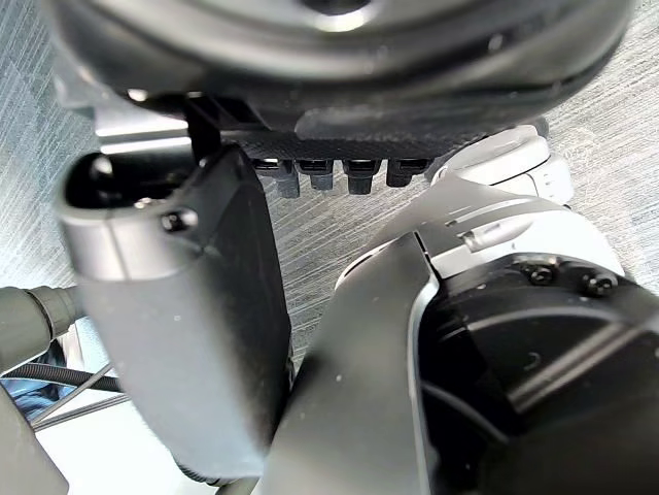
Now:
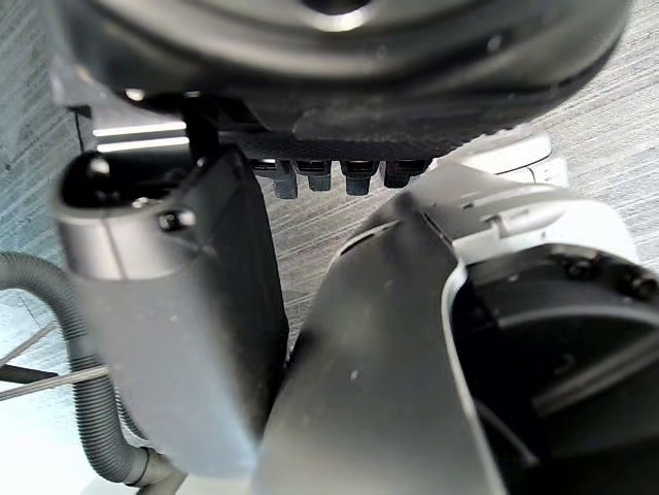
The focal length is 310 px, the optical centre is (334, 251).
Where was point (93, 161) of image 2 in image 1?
on the gripper
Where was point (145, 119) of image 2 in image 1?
moved
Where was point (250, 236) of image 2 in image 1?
on the gripper
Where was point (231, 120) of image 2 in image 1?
on the gripper
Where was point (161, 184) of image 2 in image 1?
on the gripper
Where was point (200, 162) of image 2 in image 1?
on the gripper
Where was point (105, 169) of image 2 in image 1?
on the gripper
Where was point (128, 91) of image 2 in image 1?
on the gripper
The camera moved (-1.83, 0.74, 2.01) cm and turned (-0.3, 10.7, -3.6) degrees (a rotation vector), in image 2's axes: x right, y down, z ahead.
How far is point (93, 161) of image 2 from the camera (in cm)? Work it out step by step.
Match in image 1: it moves with the camera, so can't triangulate
Depth ≈ 5.4 cm
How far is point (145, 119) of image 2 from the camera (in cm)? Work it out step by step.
Match in image 1: it moved, so can't triangulate
Depth ≈ 5.2 cm
